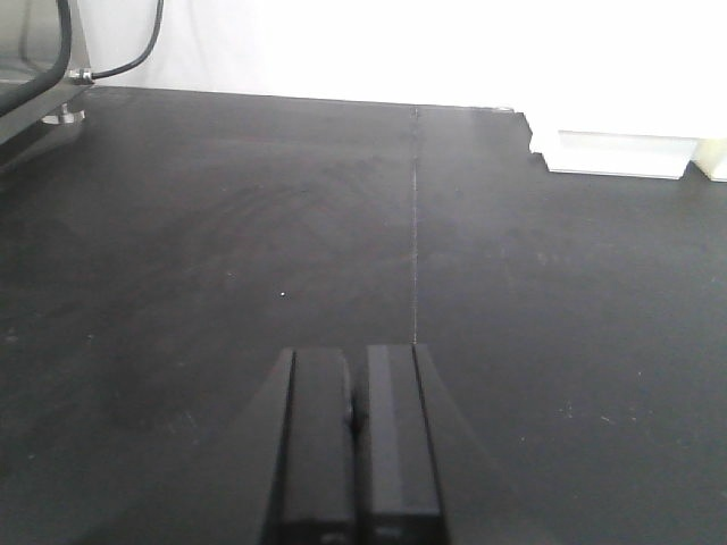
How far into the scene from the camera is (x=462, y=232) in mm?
472

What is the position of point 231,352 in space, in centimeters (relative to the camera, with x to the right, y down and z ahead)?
(-7.4, 6.4, 34.1)

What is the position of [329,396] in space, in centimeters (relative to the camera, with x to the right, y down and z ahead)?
(-0.4, 2.5, 9.4)

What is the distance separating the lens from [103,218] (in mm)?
474

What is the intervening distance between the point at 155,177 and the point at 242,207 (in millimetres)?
109

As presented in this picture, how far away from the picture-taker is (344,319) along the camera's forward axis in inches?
14.61

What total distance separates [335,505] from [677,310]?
39.0 centimetres

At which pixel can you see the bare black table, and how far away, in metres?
(206,251), 0.435 metres

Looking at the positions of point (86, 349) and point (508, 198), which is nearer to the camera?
point (86, 349)

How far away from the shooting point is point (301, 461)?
0.081 metres

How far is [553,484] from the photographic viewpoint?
0.271m

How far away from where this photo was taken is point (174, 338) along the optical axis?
350 millimetres

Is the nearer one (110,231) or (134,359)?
(134,359)

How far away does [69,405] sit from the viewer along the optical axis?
0.303 meters

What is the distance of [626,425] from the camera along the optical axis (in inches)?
11.90

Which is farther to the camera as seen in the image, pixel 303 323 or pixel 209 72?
pixel 209 72

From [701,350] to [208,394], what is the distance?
0.305 meters

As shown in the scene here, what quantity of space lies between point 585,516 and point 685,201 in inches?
15.01
